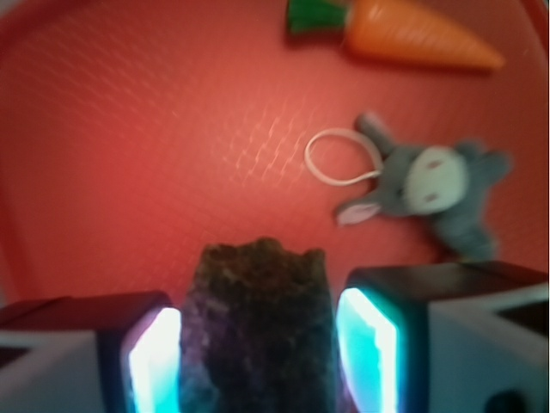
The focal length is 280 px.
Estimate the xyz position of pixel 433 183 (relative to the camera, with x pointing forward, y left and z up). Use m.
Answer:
(0.126, -0.079, 0.012)

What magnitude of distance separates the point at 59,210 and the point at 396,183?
19.5 centimetres

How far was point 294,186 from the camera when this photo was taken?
0.163m

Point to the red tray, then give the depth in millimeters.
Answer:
(155, 129), 163 millimeters

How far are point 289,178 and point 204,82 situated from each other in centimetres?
7.4

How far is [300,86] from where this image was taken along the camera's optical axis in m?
0.159

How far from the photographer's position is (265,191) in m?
0.164

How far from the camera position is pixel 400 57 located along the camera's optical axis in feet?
0.483

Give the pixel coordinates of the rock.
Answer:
(257,326)

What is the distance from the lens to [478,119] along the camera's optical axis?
0.158 metres

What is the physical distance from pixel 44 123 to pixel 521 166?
11.58 inches

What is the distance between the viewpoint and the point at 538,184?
15.9cm

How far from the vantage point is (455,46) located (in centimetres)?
14.1

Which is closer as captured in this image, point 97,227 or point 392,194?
point 392,194

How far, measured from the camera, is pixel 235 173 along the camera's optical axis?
0.164 metres

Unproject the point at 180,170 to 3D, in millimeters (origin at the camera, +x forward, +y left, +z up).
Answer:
(165, 47, 23)

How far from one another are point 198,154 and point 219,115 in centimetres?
2.5
